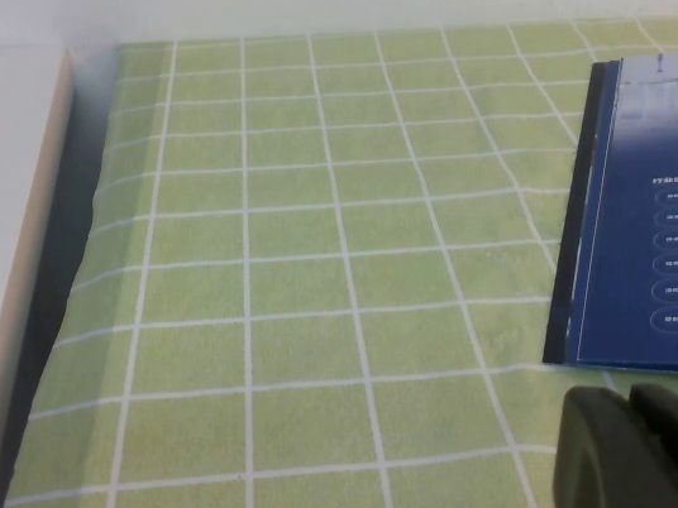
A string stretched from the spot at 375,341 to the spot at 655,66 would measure 30.4cm.
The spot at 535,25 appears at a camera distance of 58.0cm.
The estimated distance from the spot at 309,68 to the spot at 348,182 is 13.9cm.
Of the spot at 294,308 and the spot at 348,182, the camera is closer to the spot at 294,308.
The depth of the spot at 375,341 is 33.2cm.
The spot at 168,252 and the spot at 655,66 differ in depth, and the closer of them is the spot at 168,252.
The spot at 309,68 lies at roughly 52.8cm from the camera.
